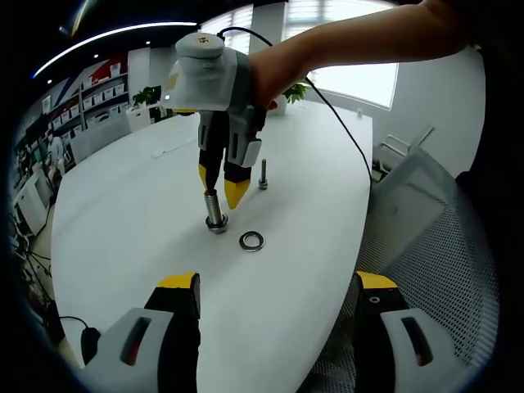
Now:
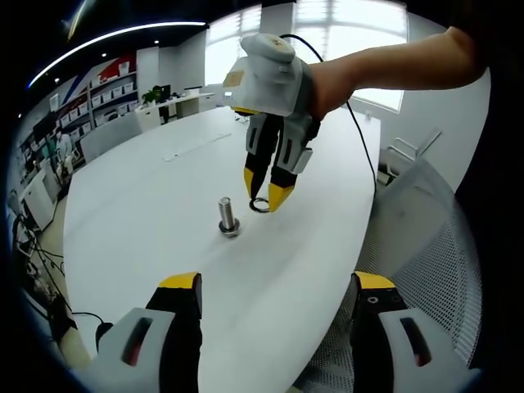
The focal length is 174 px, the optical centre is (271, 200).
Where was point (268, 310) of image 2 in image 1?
[262, 313]
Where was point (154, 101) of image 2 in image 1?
[144, 103]
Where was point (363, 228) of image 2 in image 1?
[361, 222]
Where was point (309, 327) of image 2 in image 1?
[308, 331]
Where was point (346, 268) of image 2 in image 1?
[345, 264]
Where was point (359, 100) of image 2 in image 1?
[350, 98]
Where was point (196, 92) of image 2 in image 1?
hidden
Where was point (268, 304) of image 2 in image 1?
[262, 307]
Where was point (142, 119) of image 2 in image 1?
[132, 120]
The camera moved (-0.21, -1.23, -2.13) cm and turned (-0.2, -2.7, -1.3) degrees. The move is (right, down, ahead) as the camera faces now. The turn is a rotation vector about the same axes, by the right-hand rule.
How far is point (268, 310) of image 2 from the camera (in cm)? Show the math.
Same point in image 1: (262, 313)
Lens distortion: too large to triangulate
Depth ~ 18.9 cm
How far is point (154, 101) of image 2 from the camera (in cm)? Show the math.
Same point in image 1: (144, 103)
Lens distortion: too large to triangulate
Depth ~ 218.7 cm
